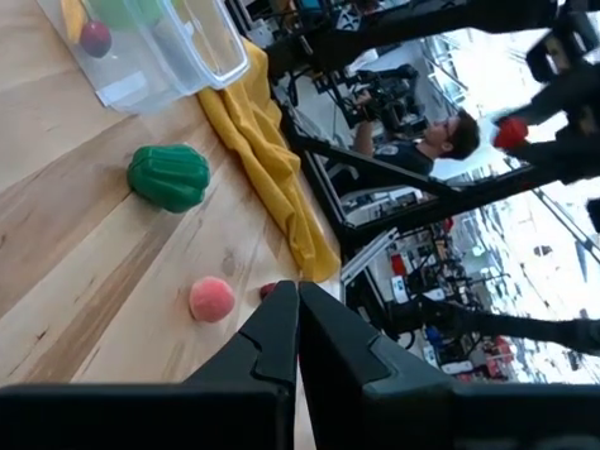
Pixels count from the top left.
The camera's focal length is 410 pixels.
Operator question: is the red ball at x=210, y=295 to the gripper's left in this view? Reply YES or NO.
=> YES
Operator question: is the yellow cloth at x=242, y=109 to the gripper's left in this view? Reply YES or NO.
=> YES
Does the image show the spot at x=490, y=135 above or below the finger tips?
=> above
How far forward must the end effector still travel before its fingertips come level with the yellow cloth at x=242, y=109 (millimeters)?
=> 432 mm
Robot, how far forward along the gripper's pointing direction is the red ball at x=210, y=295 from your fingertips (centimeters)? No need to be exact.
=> 17 cm
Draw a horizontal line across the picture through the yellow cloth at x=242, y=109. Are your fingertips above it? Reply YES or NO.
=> NO
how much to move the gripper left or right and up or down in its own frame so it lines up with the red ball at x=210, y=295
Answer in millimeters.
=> left 52 mm, down 91 mm
